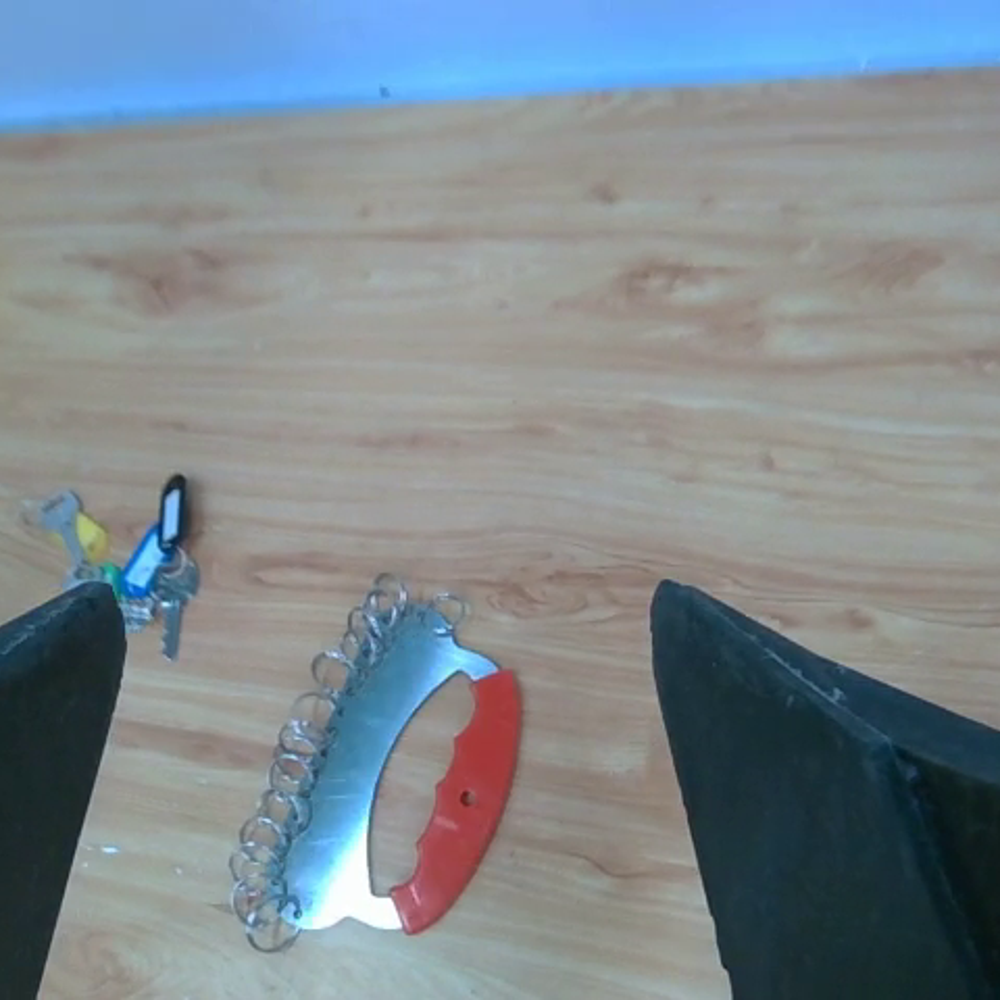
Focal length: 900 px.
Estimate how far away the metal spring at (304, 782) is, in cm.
40.5
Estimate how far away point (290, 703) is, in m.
0.43
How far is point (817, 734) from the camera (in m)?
0.09
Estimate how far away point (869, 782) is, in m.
0.08
